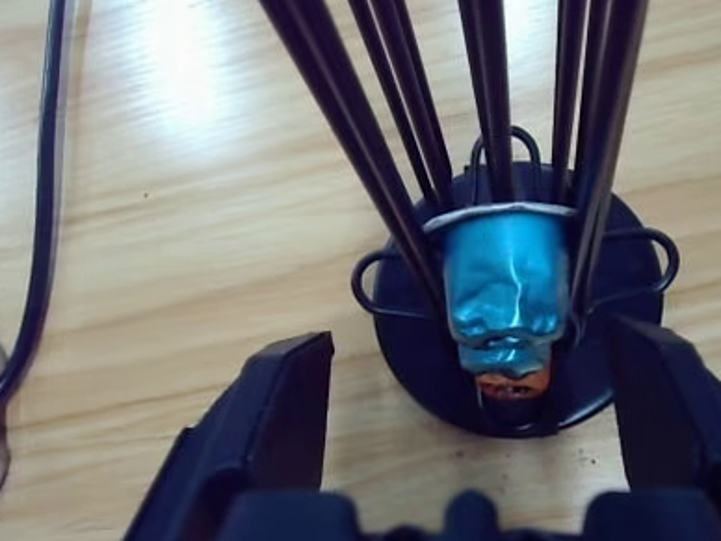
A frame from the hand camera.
1. Tell me the distance between the camera and the blue capsule at (x=508, y=289). I need it in millimetres. Return JSON.
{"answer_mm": 109}
2. Which has the larger distance to the camera, the spot at pixel (x=112, y=289) or the spot at pixel (x=621, y=190)? Return JSON.
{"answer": "spot at pixel (x=112, y=289)"}
3. Is it the case that the spot at pixel (x=543, y=97) is closer to the camera than the spot at pixel (x=575, y=523)? Return JSON.
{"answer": false}
4. What's the depth to the spot at pixel (x=666, y=136) (millimetres)? Return JSON.
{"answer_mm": 219}
5. From where the camera is, is the spot at pixel (x=104, y=184) the more distant one compared to the spot at pixel (x=110, y=469)? Return JSON.
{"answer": true}
